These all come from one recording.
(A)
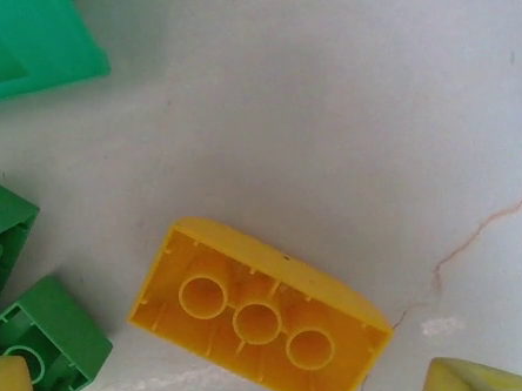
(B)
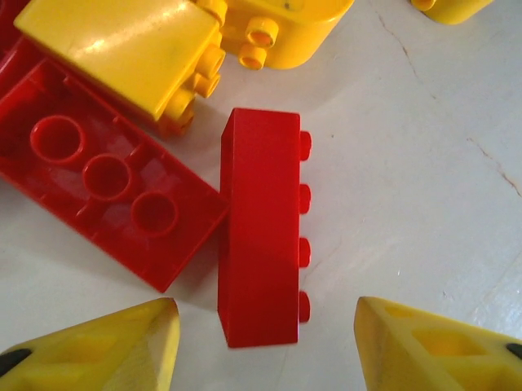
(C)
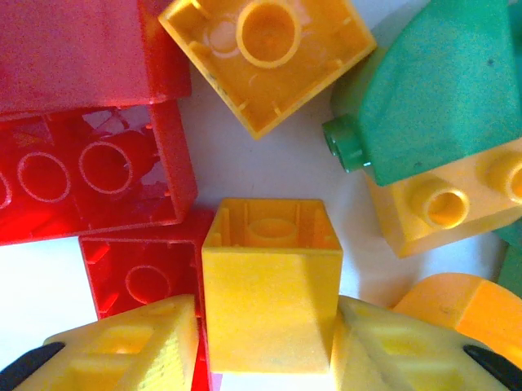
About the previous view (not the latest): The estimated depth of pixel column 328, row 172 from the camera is 12.4 cm.
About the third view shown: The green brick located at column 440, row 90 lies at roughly 5.8 cm from the camera.
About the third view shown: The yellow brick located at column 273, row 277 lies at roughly 7.4 cm from the camera.
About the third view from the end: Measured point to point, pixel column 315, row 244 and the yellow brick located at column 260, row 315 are 2.8 cm apart.
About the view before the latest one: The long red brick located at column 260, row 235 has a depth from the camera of 8.5 cm.
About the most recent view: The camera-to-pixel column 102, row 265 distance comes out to 9.0 cm.
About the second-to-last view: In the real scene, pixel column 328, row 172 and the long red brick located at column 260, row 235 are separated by 5.1 cm, point to point.
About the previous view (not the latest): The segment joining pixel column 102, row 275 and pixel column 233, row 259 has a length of 5.1 cm.
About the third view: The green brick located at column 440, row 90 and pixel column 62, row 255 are 12.1 cm apart.
